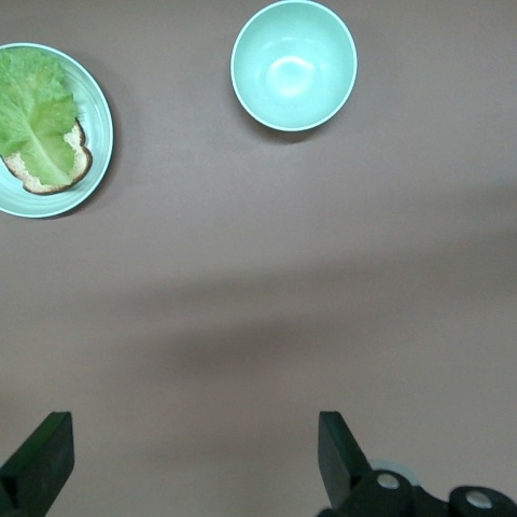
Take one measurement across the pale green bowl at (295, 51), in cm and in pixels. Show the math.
Physical span ≈ 13.6 cm
Edge pixels: (231, 65), (357, 65)
Apparent span = 357 - 231 = 126 px
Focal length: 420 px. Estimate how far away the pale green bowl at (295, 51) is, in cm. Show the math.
Distance = focal length · physical span / apparent span = 420 · 13.6 / 126 = 45.3 cm
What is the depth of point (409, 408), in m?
0.557
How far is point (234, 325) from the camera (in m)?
0.545
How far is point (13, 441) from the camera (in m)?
0.578
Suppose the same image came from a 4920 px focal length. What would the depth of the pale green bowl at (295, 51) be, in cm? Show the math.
Distance = focal length · physical span / apparent span = 4920 · 13.6 / 126 = 531.0 cm
